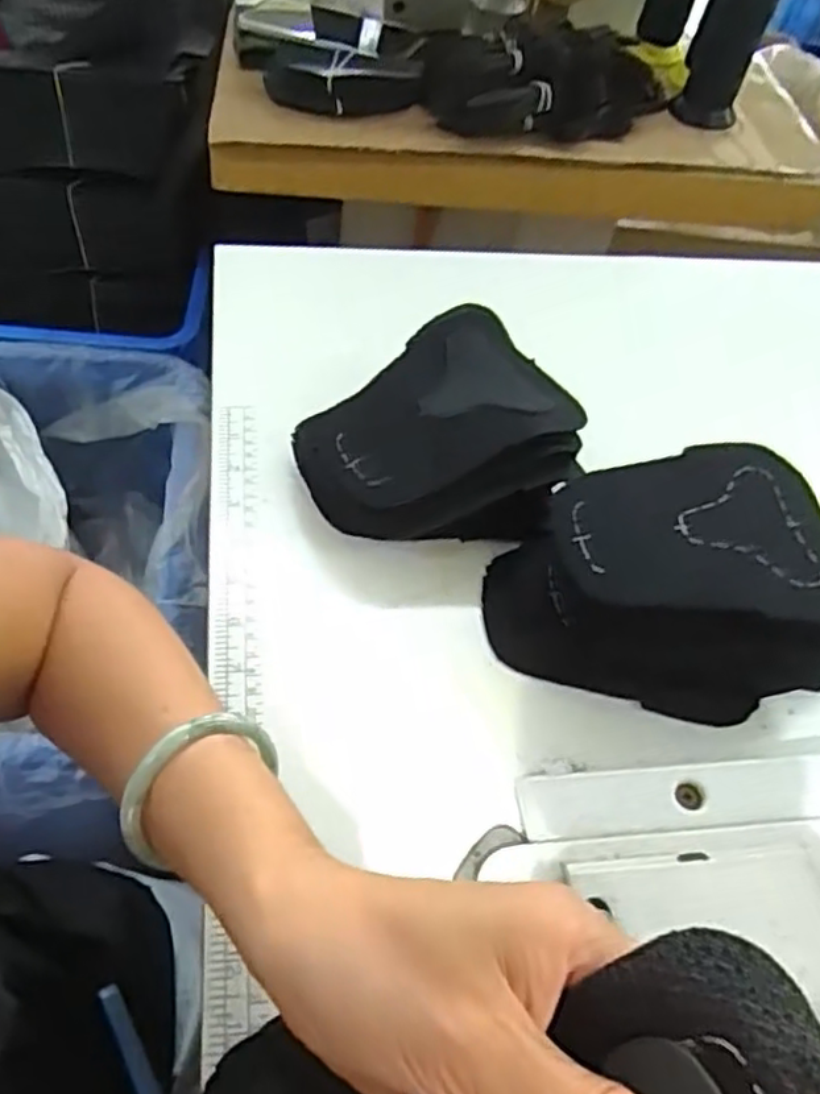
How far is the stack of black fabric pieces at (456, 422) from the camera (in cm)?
44.7
